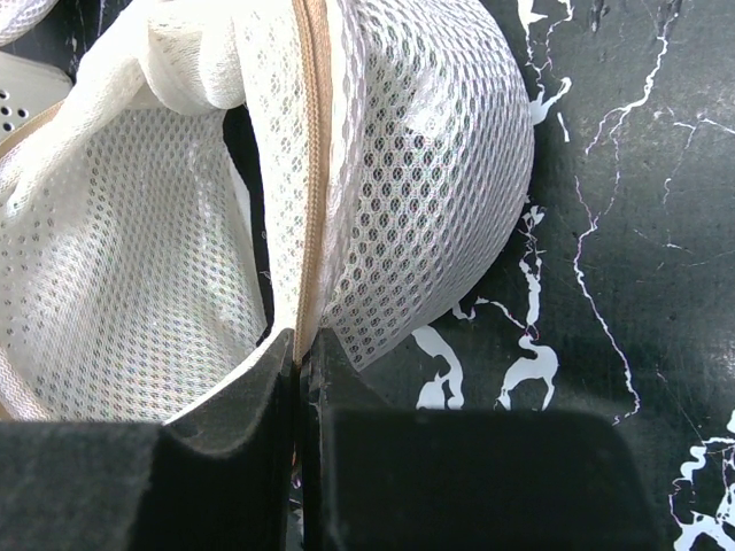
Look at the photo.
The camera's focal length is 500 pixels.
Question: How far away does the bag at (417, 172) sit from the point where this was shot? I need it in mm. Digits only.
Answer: 135

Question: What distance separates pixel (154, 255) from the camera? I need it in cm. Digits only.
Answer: 22

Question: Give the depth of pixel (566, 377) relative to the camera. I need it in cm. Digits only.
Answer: 20

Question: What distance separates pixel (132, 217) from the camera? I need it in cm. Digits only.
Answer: 21

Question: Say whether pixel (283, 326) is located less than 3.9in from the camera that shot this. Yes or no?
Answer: no

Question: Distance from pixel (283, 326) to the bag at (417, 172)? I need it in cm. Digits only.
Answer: 5

